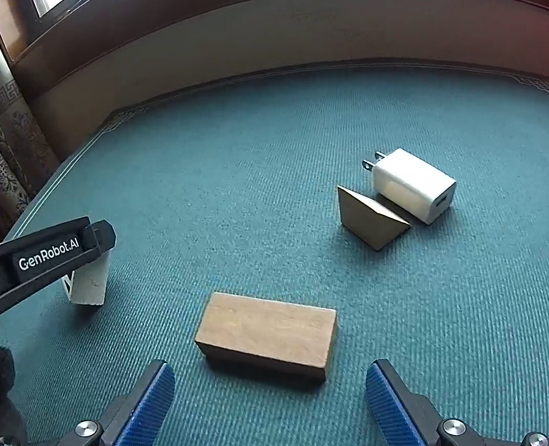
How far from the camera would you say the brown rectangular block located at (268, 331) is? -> It's about 12.5 cm away.
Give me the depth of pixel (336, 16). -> I'd estimate 36.9 cm.
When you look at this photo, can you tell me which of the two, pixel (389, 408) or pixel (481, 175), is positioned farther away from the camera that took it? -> pixel (481, 175)
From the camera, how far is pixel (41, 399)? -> That's 13.3 cm.
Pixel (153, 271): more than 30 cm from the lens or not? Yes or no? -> No.
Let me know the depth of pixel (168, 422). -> It's 11.5 cm away.
